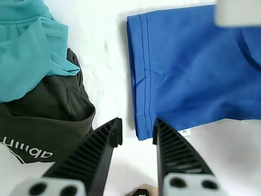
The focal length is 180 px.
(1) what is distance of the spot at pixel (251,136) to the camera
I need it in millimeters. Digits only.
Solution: 257
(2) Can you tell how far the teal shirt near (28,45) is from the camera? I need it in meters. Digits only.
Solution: 0.170
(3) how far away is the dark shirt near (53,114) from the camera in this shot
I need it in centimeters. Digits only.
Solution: 22.0
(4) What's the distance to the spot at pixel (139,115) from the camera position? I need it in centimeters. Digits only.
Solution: 23.7
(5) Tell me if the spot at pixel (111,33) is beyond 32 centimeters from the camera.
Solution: no
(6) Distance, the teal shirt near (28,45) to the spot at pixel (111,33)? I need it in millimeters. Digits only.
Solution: 96
